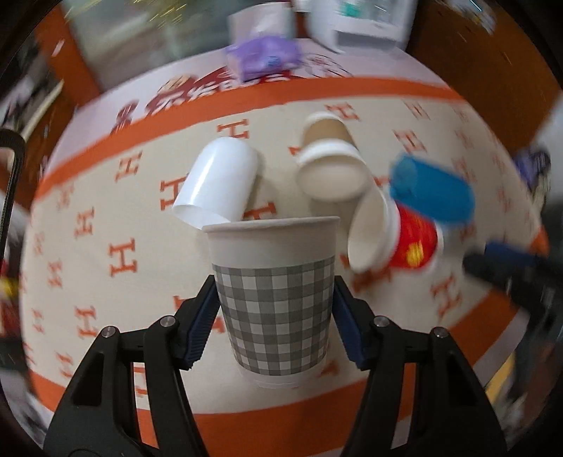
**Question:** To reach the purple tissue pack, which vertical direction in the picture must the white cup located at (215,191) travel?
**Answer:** up

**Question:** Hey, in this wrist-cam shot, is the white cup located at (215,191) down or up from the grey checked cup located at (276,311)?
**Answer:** up

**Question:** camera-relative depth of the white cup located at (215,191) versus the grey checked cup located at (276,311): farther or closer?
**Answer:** farther

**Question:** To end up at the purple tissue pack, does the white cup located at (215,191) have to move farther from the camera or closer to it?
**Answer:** farther

